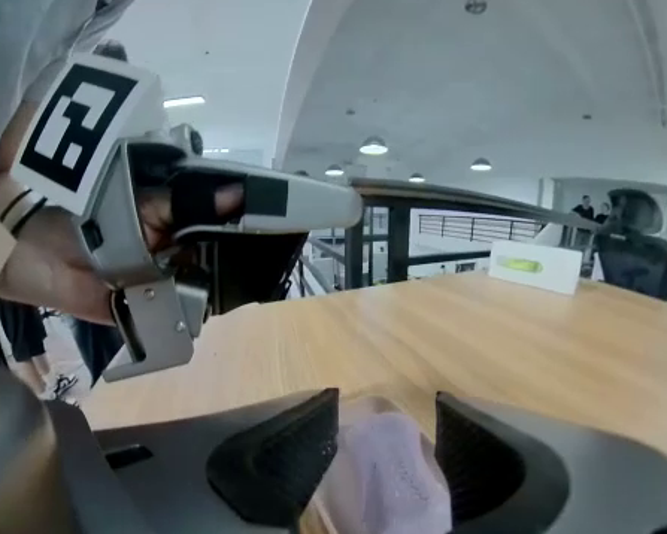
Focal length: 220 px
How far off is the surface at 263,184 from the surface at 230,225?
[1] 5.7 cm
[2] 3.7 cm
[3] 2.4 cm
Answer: 3
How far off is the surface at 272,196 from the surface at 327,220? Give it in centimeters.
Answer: 2.7 cm.
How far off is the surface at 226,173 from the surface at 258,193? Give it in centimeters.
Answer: 1.7 cm.
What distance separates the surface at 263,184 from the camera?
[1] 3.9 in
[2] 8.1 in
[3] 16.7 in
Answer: 1
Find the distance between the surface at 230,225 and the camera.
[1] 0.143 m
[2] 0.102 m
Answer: 2
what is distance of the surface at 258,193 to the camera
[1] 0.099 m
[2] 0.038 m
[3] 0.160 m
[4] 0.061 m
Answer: 1
